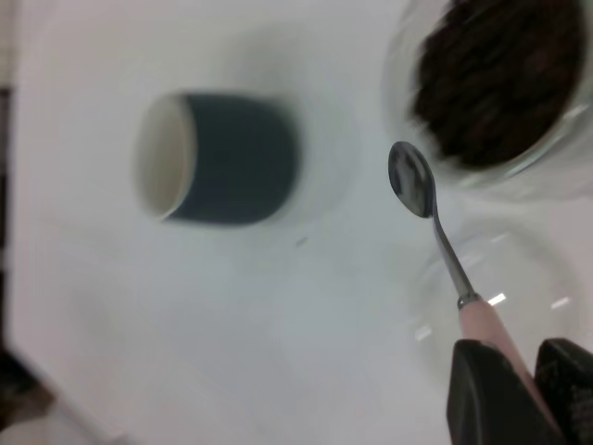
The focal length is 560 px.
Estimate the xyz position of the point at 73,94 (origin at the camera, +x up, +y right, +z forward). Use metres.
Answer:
(0.162, -0.264, 0.689)

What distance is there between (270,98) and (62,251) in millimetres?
430

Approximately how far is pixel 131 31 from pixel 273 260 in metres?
0.313

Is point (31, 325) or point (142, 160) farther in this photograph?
point (31, 325)

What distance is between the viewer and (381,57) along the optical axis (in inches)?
13.47

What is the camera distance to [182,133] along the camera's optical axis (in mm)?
342

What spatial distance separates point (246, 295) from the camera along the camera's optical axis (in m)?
0.443

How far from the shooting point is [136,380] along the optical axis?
578 millimetres

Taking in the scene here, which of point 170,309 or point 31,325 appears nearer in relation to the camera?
point 170,309

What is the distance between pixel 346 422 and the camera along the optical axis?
1.210 feet

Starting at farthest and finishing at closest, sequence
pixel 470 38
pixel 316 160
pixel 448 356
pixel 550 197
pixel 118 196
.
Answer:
1. pixel 118 196
2. pixel 316 160
3. pixel 448 356
4. pixel 550 197
5. pixel 470 38

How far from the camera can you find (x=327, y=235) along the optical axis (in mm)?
378

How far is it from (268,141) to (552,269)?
196mm

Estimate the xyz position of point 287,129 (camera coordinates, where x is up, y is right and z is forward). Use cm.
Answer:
(7.1, -0.3, 40.4)

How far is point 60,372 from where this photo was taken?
726mm

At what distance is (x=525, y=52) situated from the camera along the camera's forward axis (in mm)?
214

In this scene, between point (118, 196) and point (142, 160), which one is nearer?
point (142, 160)

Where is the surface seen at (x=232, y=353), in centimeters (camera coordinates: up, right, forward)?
(-10.3, -4.8, 45.9)

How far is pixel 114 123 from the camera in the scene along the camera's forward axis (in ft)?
2.001

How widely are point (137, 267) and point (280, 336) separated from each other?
0.224 meters

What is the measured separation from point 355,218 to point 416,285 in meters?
0.060

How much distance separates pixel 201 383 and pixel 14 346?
507 millimetres

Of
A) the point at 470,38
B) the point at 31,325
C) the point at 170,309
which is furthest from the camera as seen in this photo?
the point at 31,325
